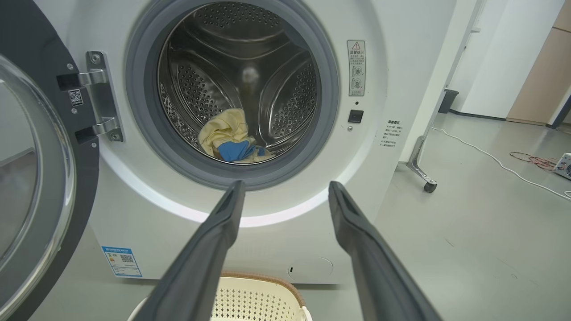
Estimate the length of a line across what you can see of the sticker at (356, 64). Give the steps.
Real size: about 7.8 cm
Endpoints: (355, 40), (358, 96)
Apparent size = sqrt((358 - 355)^2 + (96 - 40)^2) = 56 px
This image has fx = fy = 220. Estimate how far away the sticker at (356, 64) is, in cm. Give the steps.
Distance from the camera = focal length * real size / apparent size = 220 * 7.8 / 56 = 30.6 cm
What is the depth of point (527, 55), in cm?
271.9
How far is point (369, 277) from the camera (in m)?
0.06
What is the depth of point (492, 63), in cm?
281.6
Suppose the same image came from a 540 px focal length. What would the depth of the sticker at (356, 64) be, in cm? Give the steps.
Distance from the camera = focal length * real size / apparent size = 540 * 7.8 / 56 = 75.2 cm
